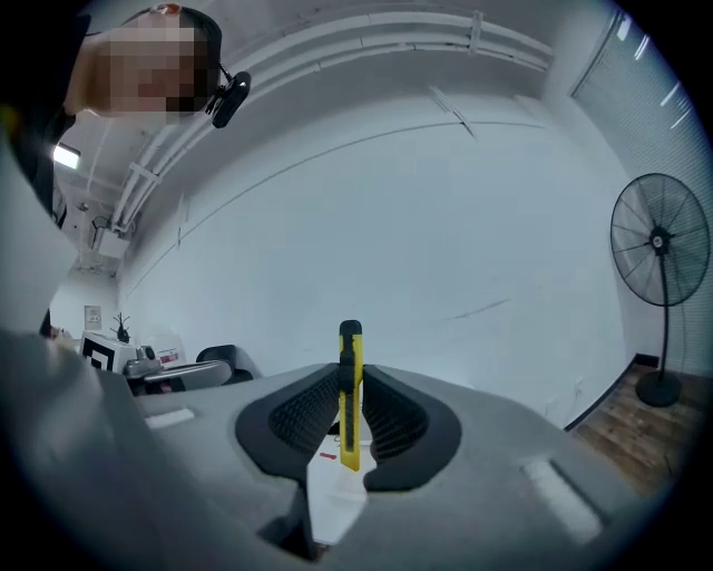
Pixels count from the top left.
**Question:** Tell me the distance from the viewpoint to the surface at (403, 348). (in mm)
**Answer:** 667mm

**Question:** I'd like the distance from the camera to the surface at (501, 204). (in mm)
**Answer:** 615mm

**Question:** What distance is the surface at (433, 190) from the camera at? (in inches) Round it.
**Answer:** 27in

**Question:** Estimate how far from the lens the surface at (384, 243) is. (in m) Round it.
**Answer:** 0.72m

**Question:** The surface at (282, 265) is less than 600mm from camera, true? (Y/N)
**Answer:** N

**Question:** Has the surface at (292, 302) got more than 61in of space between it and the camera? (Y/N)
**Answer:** N

